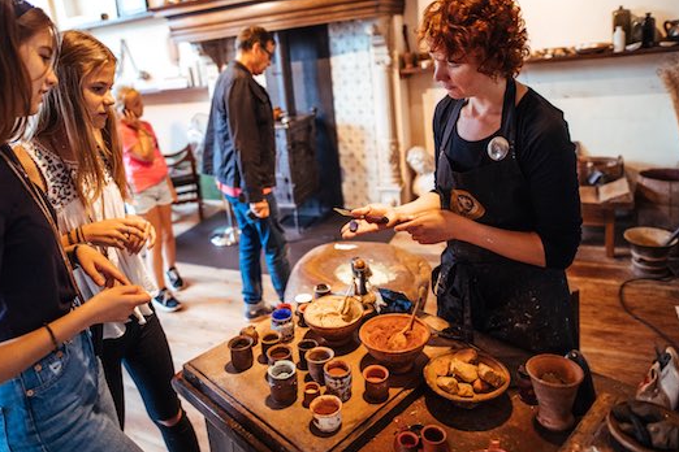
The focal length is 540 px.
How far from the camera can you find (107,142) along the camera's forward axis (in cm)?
183

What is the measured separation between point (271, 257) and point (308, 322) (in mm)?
1913

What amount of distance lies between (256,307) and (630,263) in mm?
2766

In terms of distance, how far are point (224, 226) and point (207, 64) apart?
188 cm

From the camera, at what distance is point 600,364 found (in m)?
2.96

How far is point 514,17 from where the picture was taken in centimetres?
145

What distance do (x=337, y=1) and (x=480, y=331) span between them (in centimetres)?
395

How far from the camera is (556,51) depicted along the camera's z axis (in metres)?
4.51

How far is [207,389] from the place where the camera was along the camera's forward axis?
155 centimetres

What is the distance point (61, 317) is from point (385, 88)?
4415mm

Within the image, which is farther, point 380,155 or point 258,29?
point 380,155

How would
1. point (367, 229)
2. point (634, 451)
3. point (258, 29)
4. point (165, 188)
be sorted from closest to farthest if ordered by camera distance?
point (634, 451) < point (367, 229) < point (258, 29) < point (165, 188)

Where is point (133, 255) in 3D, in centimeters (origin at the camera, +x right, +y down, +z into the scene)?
(-68, 10, 177)

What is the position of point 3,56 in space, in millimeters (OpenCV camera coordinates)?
(-649, -328, 1024)

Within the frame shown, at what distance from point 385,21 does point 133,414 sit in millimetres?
3932

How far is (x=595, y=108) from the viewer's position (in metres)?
4.71

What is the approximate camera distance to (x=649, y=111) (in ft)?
14.8

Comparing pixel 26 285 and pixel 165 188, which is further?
pixel 165 188

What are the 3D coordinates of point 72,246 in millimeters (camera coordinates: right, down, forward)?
(-761, 57, 1527)

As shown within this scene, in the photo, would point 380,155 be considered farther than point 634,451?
Yes

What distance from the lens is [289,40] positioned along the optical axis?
18.6 feet

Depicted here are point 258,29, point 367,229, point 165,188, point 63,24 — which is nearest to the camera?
point 367,229

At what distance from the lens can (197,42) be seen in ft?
19.1
